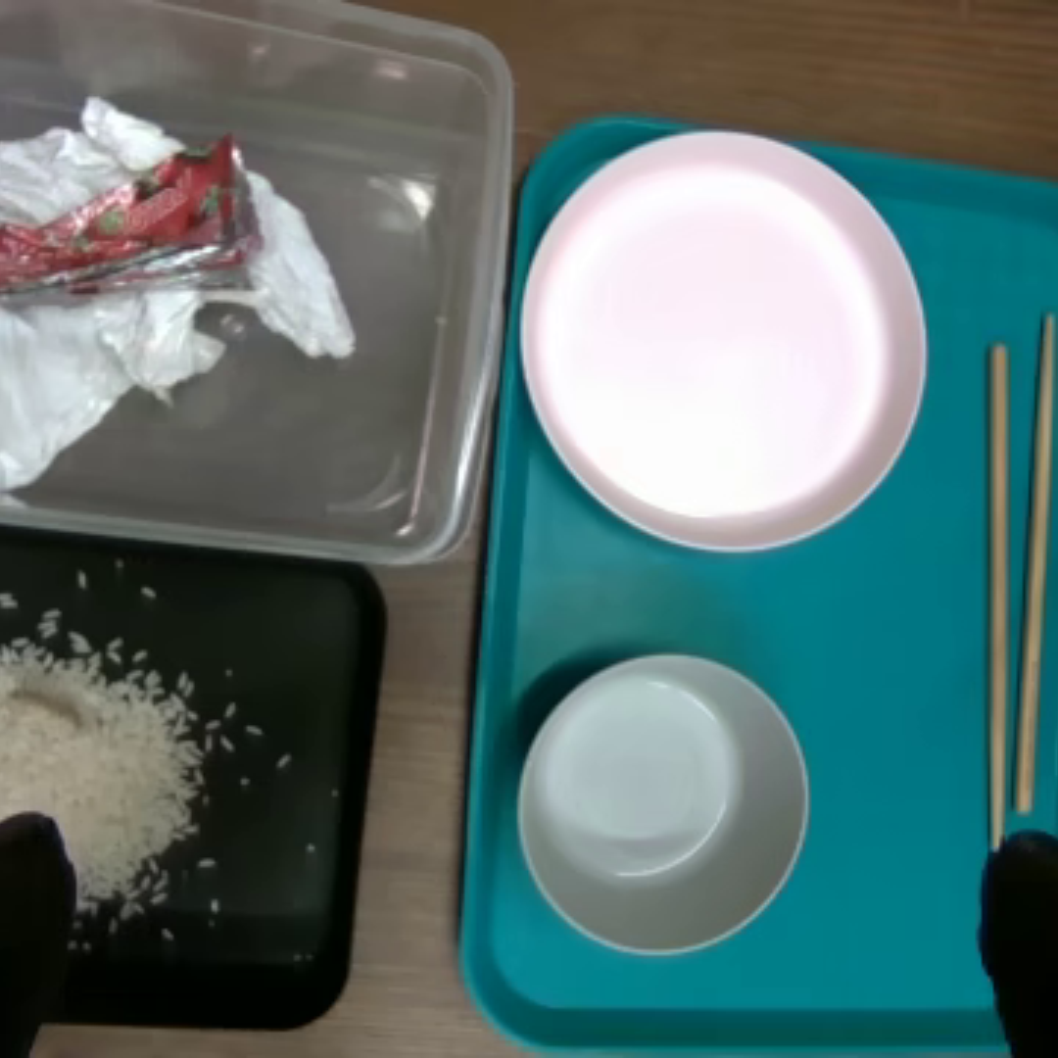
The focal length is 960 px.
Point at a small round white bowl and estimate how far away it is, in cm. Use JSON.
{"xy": [662, 806], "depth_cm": 43.0}
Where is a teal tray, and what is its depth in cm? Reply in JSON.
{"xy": [844, 615], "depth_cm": 45.0}
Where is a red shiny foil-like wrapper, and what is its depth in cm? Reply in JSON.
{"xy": [166, 233], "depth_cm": 36.3}
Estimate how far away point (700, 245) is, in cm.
44.2
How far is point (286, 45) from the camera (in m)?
0.353
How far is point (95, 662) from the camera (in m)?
0.395
